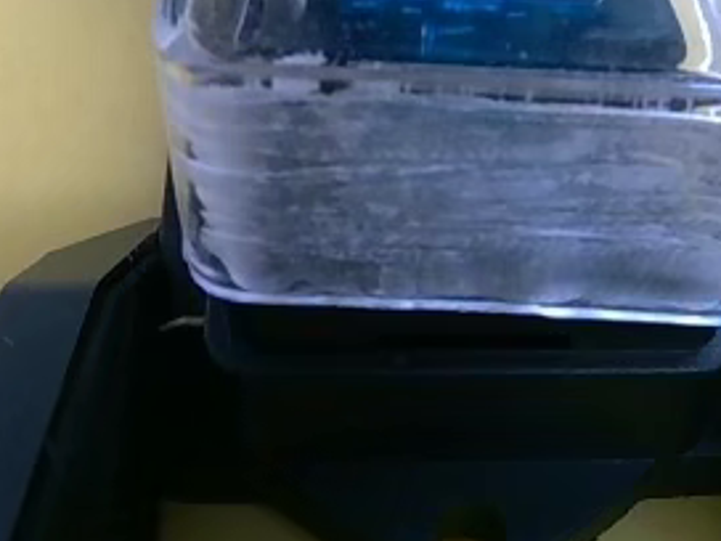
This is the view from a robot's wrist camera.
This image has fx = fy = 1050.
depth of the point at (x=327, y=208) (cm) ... 6.4
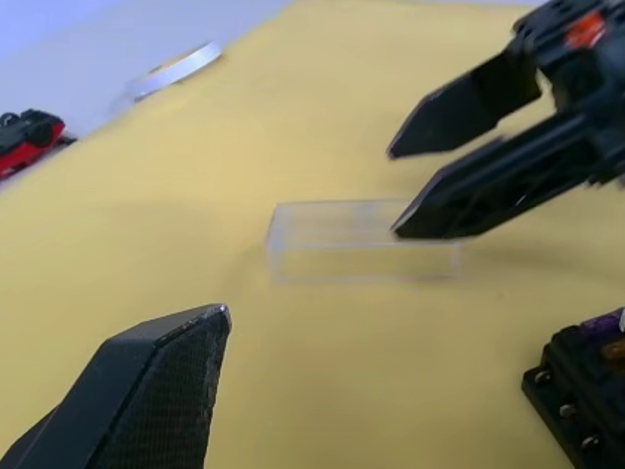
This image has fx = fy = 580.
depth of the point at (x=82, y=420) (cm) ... 6.3
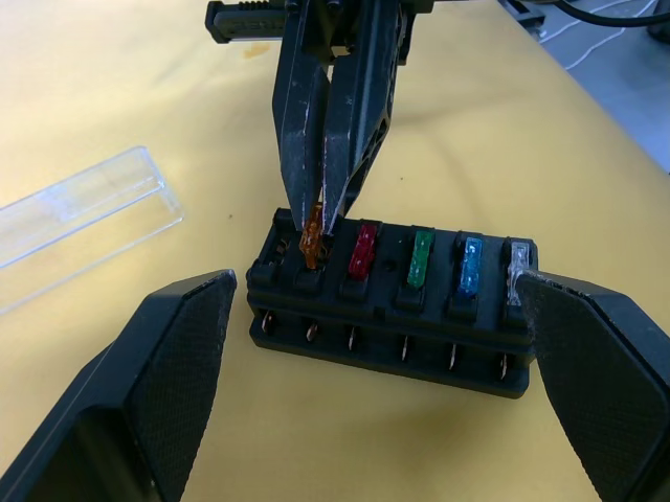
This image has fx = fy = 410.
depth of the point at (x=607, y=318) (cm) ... 6.9
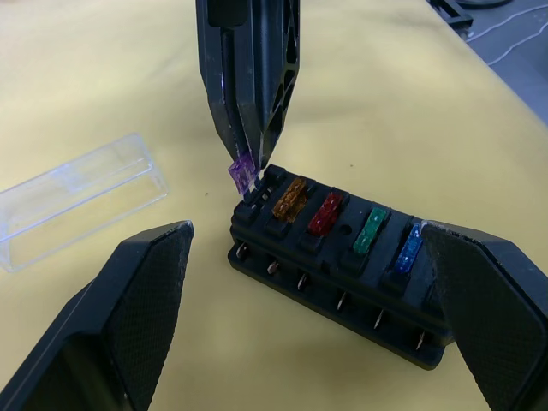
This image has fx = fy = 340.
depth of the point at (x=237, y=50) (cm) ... 10.9
